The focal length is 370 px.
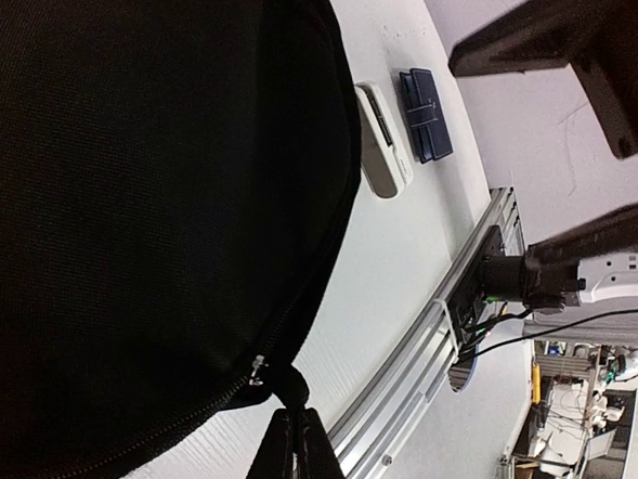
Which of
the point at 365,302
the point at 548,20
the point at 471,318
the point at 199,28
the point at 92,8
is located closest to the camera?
the point at 548,20

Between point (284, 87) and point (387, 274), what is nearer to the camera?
point (284, 87)

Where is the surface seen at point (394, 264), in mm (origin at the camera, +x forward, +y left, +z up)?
(360, -75, -25)

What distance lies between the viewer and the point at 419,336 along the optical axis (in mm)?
371

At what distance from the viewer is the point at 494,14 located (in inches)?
16.79

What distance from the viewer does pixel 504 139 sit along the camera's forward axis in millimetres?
522

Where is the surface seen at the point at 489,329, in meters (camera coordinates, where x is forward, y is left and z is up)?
(0.464, -0.235, -0.125)

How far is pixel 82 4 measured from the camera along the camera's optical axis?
4.43 inches

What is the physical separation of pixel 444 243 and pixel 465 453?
0.338 meters

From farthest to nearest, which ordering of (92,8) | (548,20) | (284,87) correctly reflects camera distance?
(284,87) > (92,8) > (548,20)

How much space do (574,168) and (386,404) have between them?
45.4cm

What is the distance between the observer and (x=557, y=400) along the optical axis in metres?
2.436

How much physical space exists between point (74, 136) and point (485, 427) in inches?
26.61

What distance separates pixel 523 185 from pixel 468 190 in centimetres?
13.4

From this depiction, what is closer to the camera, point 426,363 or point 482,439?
point 426,363

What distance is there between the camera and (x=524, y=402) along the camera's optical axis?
0.726 meters

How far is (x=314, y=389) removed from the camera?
0.282 meters

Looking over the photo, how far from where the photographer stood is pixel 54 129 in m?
0.113

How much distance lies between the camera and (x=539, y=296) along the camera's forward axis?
389 mm

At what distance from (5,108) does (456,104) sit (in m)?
0.532

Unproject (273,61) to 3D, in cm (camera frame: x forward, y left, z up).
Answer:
(19.6, 2.6, 10.4)

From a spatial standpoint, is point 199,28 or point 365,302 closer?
point 199,28

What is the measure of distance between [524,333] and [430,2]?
63.5 cm
